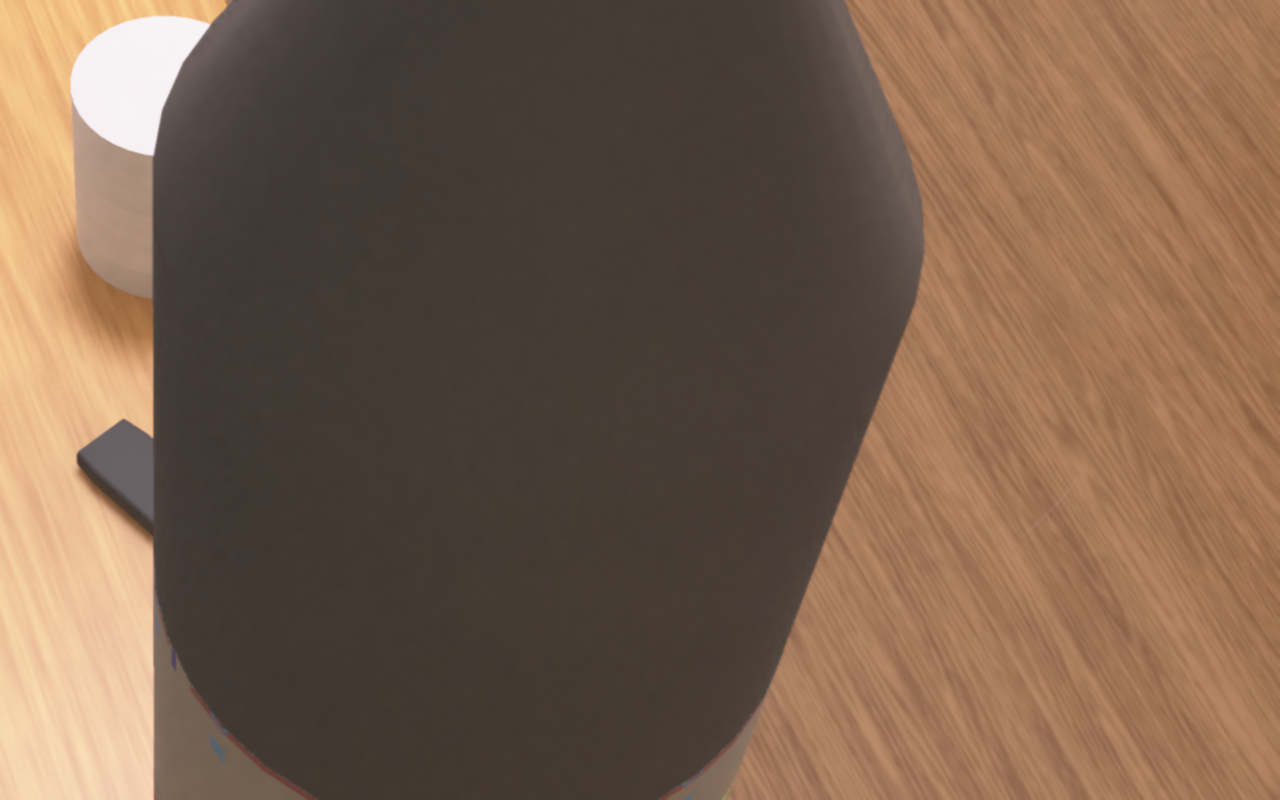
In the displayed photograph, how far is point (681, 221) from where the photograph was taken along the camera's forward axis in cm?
25.5

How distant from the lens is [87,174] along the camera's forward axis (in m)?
0.542

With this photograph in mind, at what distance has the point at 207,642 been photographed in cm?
32.1

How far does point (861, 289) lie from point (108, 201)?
0.300 metres

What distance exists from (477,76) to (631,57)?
1.5 cm

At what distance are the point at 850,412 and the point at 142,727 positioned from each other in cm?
25.9

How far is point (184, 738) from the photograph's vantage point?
349 mm

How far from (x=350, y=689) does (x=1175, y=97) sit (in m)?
1.724

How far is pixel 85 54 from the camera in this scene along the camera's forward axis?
53.9 centimetres

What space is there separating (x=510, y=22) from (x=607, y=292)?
2.9 centimetres

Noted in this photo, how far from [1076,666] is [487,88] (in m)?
1.427

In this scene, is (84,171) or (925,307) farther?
(925,307)

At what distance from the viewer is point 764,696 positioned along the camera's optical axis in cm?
34.6

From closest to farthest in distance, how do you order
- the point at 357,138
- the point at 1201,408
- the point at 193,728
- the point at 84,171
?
the point at 357,138, the point at 193,728, the point at 84,171, the point at 1201,408

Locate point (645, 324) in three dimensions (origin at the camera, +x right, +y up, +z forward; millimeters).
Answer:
(1, 8, 258)

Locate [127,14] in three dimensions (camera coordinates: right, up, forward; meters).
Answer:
(-0.122, 0.092, 0.612)

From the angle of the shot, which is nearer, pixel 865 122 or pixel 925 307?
pixel 865 122

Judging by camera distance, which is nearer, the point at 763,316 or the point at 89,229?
the point at 763,316

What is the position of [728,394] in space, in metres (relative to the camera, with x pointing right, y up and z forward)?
(0.009, 0.001, 0.266)

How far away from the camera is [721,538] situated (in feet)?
0.923

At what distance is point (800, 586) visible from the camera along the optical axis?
319 millimetres

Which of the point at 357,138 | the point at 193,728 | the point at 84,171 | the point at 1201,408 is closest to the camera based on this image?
the point at 357,138

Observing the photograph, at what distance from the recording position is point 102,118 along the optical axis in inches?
20.85
